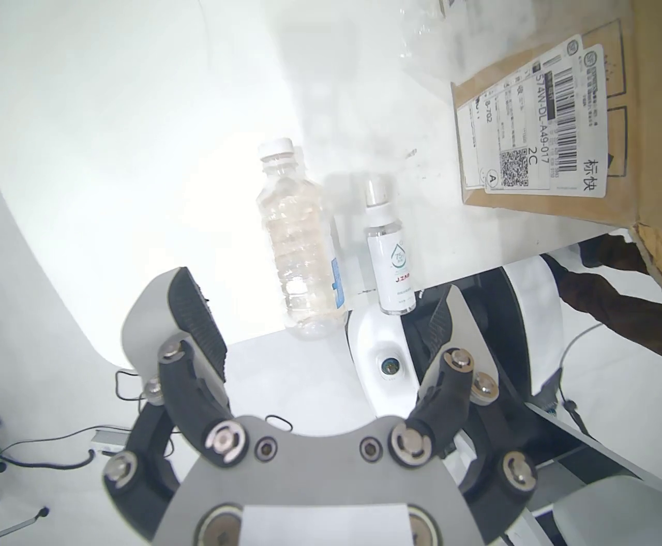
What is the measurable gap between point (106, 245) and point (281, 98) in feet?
0.795

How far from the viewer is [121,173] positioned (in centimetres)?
23.8

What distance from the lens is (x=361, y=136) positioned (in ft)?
0.779

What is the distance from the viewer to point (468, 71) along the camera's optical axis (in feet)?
0.637

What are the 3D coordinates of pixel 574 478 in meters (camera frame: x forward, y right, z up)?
(0.458, 0.542, -0.437)

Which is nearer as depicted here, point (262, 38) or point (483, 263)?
point (262, 38)

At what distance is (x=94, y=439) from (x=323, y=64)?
1.720m

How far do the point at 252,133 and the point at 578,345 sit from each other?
1621 mm

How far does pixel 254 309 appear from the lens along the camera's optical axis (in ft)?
0.961

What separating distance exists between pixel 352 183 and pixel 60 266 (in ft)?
1.131

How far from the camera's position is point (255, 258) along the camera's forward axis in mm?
273

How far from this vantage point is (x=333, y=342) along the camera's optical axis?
1.010 meters

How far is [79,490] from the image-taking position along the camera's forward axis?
1.259m

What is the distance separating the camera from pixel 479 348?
0.304ft

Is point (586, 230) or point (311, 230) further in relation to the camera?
point (586, 230)

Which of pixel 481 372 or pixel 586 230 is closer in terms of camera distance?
pixel 481 372

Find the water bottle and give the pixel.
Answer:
(300, 247)

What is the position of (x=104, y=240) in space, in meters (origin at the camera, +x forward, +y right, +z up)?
(0.259, -0.238, 0.038)
